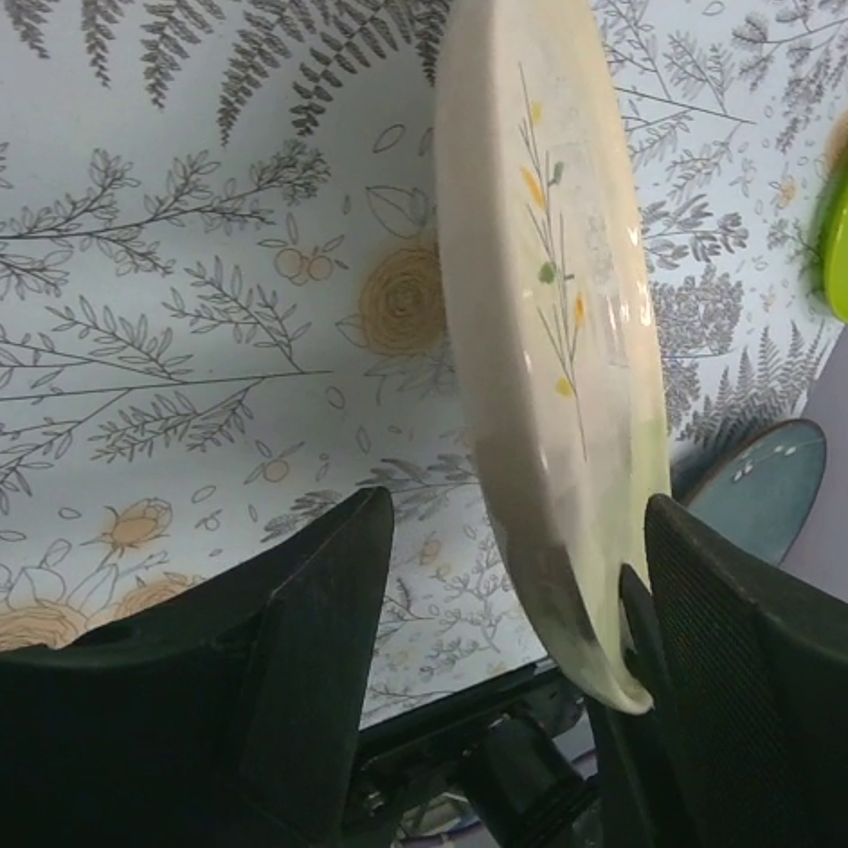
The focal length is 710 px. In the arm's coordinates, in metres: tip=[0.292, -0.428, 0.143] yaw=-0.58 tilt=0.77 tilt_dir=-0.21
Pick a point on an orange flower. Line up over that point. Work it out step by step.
Orange flower: pixel (51, 623)
Spot straight below the gripper: (263, 315)
Offset right in the picture ≈ -0.090 m
Offset up in the picture ≈ -0.084 m
Picture right, in the arm's axes = (cos(yaw), sin(yaw)) = (cos(-0.58), sin(-0.58)) = (0.836, -0.548)
Picture up, in the arm's axes = (-sin(yaw), cos(yaw)) = (0.548, 0.836)
Move = offset right * picture right + offset up * picture up = -0.090 * (0.836, -0.548) + (-0.084) * (0.548, 0.836) = (-0.121, -0.021) m
New position = tip + move = (0.292, -0.428) + (-0.121, -0.021) = (0.171, -0.449) m
Length of the move = sqrt((-0.121)^2 + (-0.021)^2) = 0.123 m
Lined up to begin with (within 0.02 m)? 0.123 >= 0.02, so no
